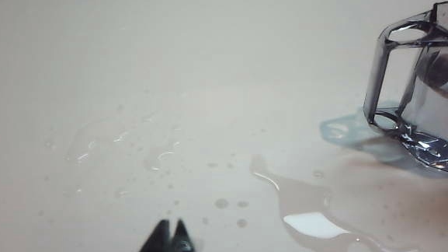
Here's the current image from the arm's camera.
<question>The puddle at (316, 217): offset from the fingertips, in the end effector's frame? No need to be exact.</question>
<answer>Right: 79 mm / down: 101 mm / forward: 97 mm.</answer>
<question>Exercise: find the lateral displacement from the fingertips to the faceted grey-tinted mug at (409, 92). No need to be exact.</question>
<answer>Right: 152 mm.</answer>
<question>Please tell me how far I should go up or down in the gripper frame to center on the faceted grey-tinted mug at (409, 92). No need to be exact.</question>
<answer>Down: 43 mm.</answer>
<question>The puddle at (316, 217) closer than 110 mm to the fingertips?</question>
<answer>No.</answer>
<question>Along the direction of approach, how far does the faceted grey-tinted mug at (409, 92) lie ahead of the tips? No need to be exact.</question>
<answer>Approximately 156 mm.</answer>
